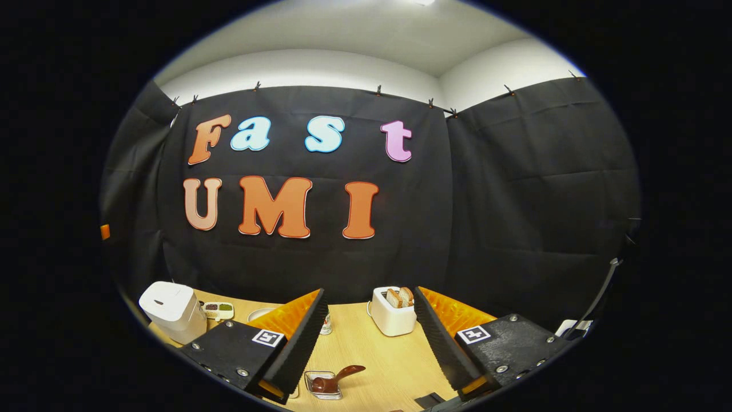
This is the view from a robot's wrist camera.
The z-distance from the camera to the white toaster seen at <393, 313> is 48.7 cm.
In the depth comparison of the point at <245, 255> and the point at <451, 250>, the closer one is the point at <245, 255>.
The camera is separated from the point at <235, 146> by 70.2 cm.
Checking the point at <486, 236> against the point at <348, 76>, the one with less depth is the point at <486, 236>.
Measured point to point, the white toaster seen at <393, 313> and the point at <486, 236> are 67.0 cm apart.
Measured from the camera, the farther of the point at <354, 312> and the point at <390, 206> is the point at <390, 206>.
